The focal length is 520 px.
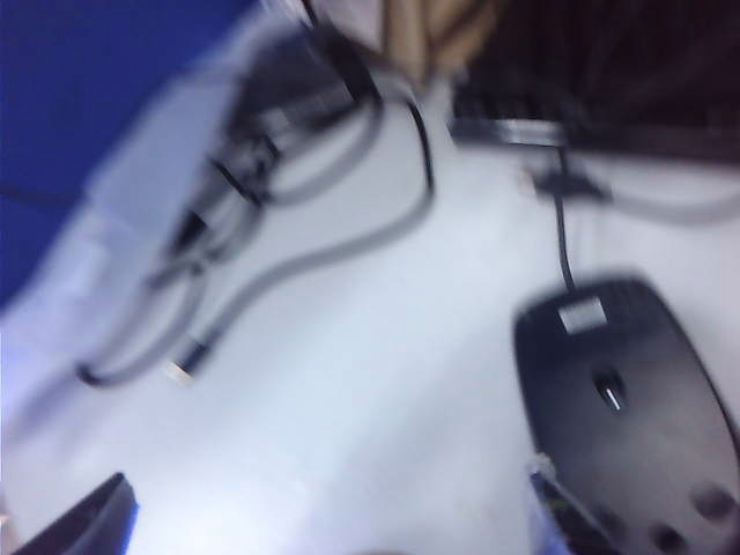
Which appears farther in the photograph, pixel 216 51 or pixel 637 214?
pixel 216 51

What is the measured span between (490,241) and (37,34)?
1.046ft

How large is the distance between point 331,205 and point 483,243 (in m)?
0.106

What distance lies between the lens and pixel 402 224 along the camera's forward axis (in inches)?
11.28

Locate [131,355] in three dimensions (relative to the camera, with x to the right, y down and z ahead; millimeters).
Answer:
(-147, 48, 317)

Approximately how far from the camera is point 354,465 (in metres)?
0.219

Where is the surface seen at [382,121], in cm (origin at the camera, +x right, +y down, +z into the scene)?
(0.4, -10.2, 34.7)

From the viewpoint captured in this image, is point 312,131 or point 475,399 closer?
point 475,399

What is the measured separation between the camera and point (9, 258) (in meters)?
0.377

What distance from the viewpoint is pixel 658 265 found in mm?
213

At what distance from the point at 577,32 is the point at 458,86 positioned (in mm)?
63

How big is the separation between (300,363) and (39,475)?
165 mm

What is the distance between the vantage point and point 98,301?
0.354 m

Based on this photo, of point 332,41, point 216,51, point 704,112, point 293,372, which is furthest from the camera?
point 216,51

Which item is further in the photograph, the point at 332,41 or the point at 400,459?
the point at 332,41

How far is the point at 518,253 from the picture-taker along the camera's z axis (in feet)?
0.803

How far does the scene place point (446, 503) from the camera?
0.643 ft

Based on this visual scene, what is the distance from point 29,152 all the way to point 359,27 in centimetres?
23.7

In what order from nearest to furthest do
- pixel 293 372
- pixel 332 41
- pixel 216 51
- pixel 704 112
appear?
pixel 704 112, pixel 293 372, pixel 332 41, pixel 216 51

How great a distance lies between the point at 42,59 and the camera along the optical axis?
0.345 m

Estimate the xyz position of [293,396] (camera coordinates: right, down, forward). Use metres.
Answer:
(-0.040, 0.058, 0.252)

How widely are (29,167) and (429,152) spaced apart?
0.274 m

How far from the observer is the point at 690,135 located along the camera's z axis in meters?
0.215
